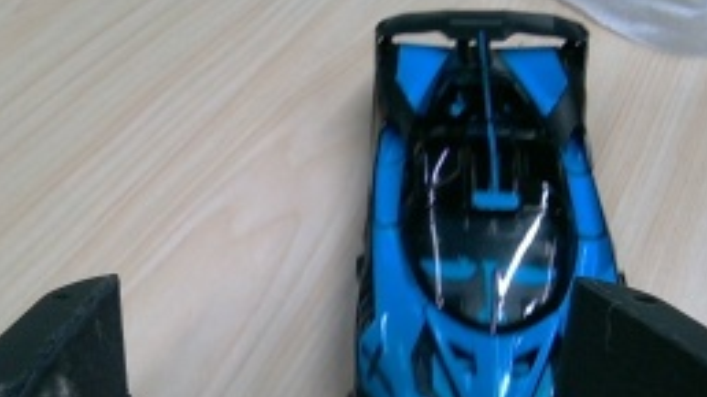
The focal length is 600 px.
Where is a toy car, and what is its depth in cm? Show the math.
Pixel: (486, 234)
Edges: (364, 242), (616, 261)
Span in the image = sqrt((616 - 364)^2 + (261 - 242)^2) = 253 px
Physical span ≈ 6.4 cm
Distance from the camera = focal length * physical span / span in the image = 600 * 6.4 / 253 = 15.2 cm
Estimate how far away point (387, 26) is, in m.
0.204
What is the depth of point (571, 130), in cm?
17.5
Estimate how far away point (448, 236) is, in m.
0.154
